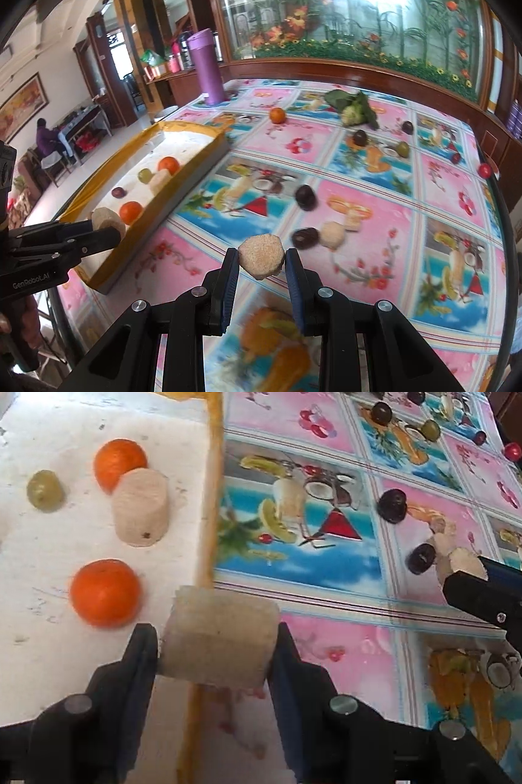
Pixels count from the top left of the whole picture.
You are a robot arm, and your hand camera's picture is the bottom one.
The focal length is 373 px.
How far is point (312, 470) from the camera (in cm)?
29.1
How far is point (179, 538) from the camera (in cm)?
22.4
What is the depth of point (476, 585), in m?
0.15
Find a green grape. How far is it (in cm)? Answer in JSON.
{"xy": [45, 490], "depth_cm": 20.8}
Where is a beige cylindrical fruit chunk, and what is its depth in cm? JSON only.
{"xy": [218, 642], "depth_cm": 10.7}
